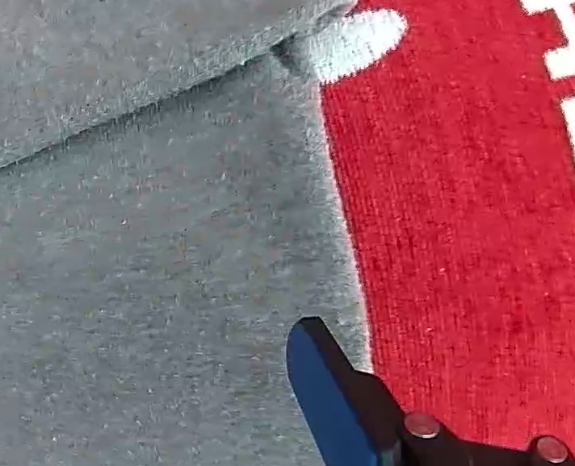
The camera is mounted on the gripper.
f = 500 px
How far is the grey sweater seen at (69, 132) away from point (220, 389)?
approximately 95 millimetres
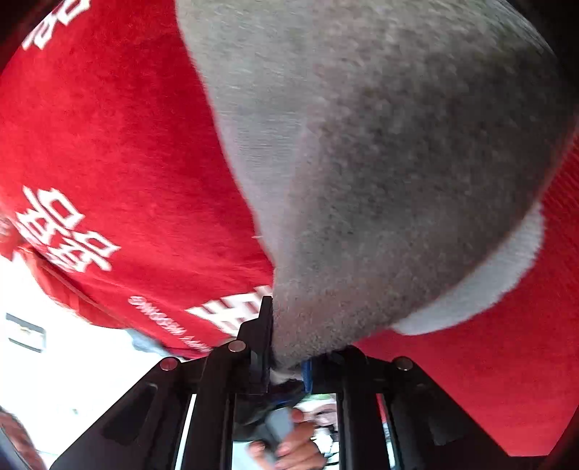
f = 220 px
How far is point (147, 294) away from point (258, 293)?
approximately 288 millimetres
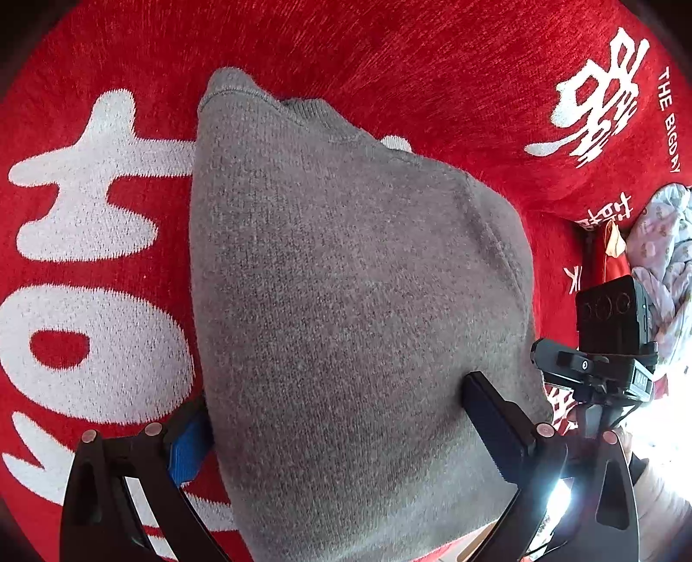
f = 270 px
How far is point (460, 135) away from the grey knit garment seen at (346, 281)?
approximately 154 millimetres
